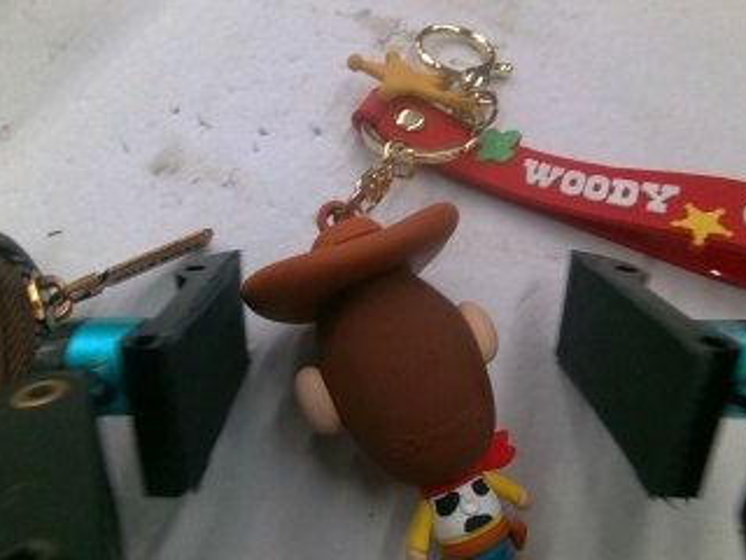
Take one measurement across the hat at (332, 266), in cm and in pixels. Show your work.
Real span: about 3.6 cm
Edges: (250, 306), (456, 208)
Span in pixels = sqrt((456 - 250)^2 + (306 - 208)^2) = 228 px
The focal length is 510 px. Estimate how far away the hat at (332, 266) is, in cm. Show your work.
Depth = focal length * real span / span in pixels = 510 * 3.6 / 228 = 8.1 cm
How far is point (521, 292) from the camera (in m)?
0.11
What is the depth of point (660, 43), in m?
0.15
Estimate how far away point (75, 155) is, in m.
0.13
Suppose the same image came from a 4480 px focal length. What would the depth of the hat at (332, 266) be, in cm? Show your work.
Depth = focal length * real span / span in pixels = 4480 * 3.6 / 228 = 70.7 cm
